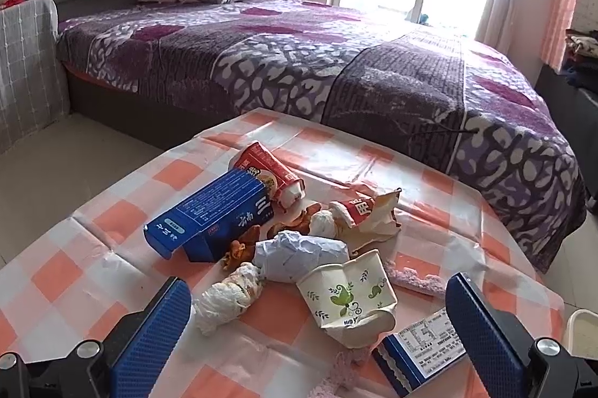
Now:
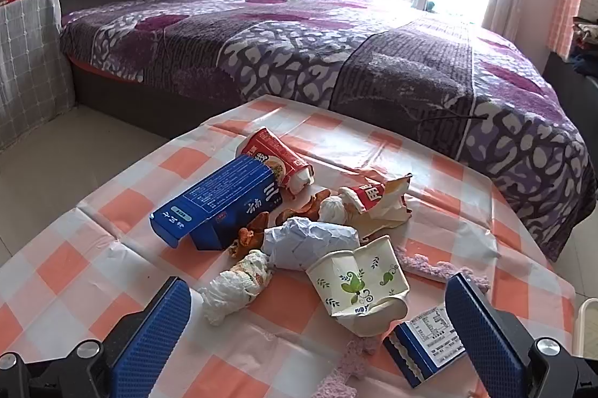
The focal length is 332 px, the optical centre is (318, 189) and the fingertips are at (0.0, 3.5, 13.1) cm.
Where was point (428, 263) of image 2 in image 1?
[416, 277]
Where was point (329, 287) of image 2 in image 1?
[319, 299]
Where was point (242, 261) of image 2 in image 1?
[233, 273]
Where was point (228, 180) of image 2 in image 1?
[220, 193]
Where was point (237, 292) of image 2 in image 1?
[229, 304]
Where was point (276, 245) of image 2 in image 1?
[267, 258]
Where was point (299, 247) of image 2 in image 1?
[289, 261]
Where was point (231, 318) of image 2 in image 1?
[223, 329]
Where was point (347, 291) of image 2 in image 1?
[336, 304]
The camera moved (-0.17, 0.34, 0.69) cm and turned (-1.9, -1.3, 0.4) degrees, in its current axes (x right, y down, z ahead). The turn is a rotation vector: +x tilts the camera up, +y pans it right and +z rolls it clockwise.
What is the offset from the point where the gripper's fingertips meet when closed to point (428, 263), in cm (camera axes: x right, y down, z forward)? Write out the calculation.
Match in image 1: (416, 277)
Lens distortion: small
Without the rotation = (416, 277) rotated by (1.9, 1.3, -0.4) degrees = (424, 265)
Parallax in x = 424 - 428 = -4 px, too small to triangulate
Depth by eye: about 34.8 cm
Right of the camera: about 12.2 cm
Down from the camera: about 8.2 cm
Offset = (right, down, depth) - fingertips = (12.2, 8.2, 34.8) - (0.0, 3.5, 13.1) = (12.2, 4.7, 21.7) cm
If I closed now, would that point be between the fingertips? no
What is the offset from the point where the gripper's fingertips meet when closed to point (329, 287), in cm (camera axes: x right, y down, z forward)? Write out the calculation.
Match in image 1: (319, 299)
Lens distortion: small
Without the rotation = (319, 299) rotated by (1.9, 1.3, -0.4) degrees = (327, 287)
Parallax in x = 327 - 329 = -2 px, too small to triangulate
Depth by eye: about 28.2 cm
Right of the camera: about 1.0 cm
Down from the camera: about 8.5 cm
Offset = (right, down, depth) - fingertips = (1.0, 8.5, 28.2) - (0.0, 3.5, 13.1) = (1.0, 5.0, 15.1) cm
If I closed now, would that point be between the fingertips? no
